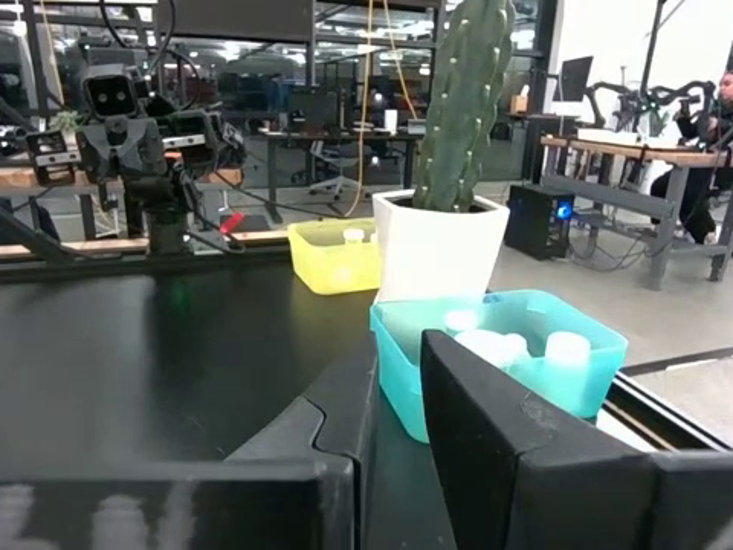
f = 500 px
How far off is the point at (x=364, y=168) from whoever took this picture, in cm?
481.9 centimeters.
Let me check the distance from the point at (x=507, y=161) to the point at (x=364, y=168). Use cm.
152.7 centimeters.
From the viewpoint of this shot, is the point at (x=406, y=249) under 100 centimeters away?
Yep.
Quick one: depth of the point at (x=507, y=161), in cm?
515.3 centimeters.
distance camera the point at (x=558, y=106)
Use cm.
393.8 centimeters.
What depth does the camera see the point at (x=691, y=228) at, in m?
3.083 meters.
